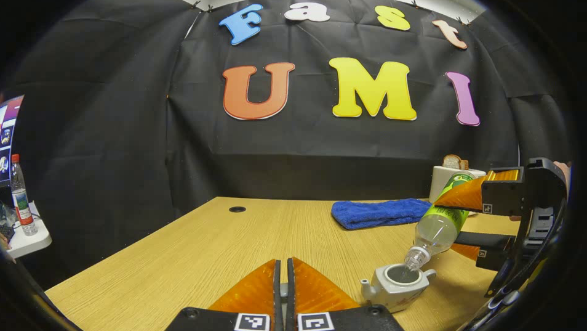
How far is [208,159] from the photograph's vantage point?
2.418ft

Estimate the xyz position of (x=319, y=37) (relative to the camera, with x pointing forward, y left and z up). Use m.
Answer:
(0.685, -0.121, 0.635)

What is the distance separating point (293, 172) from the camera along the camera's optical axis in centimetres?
70.0

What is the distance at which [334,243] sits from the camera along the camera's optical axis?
0.366m

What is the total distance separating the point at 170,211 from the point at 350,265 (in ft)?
2.590

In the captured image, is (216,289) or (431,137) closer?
(216,289)

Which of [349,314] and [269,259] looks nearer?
[349,314]

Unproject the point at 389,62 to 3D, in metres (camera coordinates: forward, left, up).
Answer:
(0.644, -0.402, 0.492)

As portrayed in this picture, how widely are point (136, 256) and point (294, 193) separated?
1.829 ft

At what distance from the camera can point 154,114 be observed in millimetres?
655

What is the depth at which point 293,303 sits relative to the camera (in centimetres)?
8.0

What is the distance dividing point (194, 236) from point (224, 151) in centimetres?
43.1

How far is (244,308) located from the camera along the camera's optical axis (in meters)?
0.073

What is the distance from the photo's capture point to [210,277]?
229 millimetres

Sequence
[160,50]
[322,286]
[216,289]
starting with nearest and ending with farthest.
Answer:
[322,286] → [216,289] → [160,50]

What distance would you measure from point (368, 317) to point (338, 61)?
84.1cm

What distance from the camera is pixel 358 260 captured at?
0.954 ft

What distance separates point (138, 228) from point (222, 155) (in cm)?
49.6

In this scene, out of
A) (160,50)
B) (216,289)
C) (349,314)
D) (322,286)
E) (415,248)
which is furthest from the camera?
(160,50)

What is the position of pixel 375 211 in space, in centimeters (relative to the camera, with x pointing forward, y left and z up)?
(45.8, -21.1, -12.9)

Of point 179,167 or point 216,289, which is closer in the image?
point 216,289

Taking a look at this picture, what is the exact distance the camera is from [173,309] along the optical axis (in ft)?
0.457

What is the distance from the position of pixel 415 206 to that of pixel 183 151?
2.916 feet
